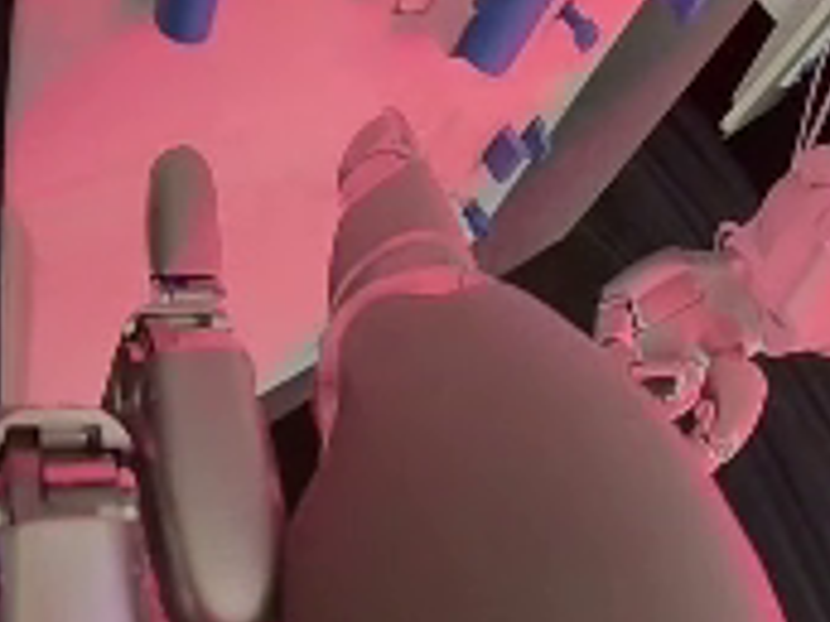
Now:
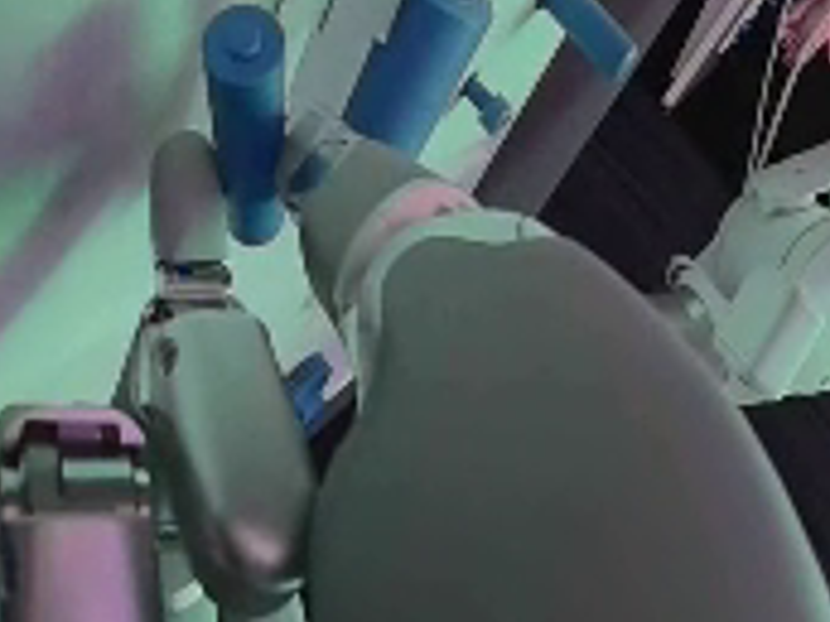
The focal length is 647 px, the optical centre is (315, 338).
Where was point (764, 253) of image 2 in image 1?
[799, 216]
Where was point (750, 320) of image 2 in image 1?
[780, 271]
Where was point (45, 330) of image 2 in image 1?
[244, 92]
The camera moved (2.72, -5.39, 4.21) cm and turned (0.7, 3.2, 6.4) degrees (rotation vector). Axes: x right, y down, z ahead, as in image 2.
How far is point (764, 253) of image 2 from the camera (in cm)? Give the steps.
In image 1: (799, 216)
Lens distortion: too large to triangulate
Depth ≈ 32.8 cm
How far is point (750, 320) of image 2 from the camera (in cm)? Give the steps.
In image 1: (780, 271)
Lens distortion: too large to triangulate
Depth ≈ 32.3 cm
